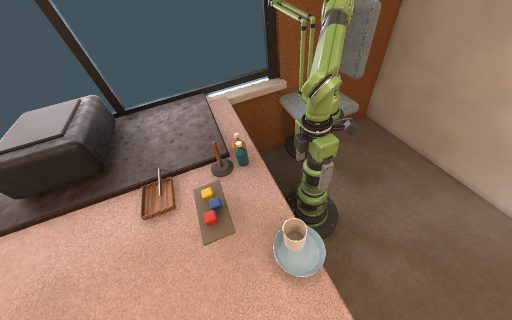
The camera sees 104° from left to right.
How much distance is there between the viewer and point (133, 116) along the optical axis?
56.48 inches

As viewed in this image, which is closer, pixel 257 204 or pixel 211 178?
pixel 257 204

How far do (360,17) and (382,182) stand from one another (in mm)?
1241

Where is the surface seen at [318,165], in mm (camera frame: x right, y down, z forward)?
(337, 30, 1085)

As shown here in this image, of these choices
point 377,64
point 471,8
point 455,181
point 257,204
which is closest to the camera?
point 257,204

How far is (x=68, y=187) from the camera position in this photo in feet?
3.373

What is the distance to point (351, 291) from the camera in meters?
1.221

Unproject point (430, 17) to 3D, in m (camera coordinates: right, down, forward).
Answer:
(1.249, -1.020, 1.441)

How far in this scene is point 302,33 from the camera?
0.859 metres

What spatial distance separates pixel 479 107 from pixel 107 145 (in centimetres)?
237.9

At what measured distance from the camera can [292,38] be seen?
1.467m

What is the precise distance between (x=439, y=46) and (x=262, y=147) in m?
1.570

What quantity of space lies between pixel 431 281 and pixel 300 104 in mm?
1434

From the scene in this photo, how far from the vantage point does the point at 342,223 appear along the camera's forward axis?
1510mm

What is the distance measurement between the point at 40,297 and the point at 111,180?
0.494 meters

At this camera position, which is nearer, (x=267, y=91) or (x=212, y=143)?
(x=212, y=143)

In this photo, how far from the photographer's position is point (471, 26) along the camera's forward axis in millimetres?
1259

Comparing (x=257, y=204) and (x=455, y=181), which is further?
(x=455, y=181)

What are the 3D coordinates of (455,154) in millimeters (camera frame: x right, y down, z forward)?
(1576, -43, 1590)

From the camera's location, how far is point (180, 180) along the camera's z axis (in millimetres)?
1009

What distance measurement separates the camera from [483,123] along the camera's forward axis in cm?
136.4

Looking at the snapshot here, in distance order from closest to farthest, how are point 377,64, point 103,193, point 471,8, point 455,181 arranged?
point 103,193 < point 471,8 < point 455,181 < point 377,64

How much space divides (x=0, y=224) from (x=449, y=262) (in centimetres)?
242.8
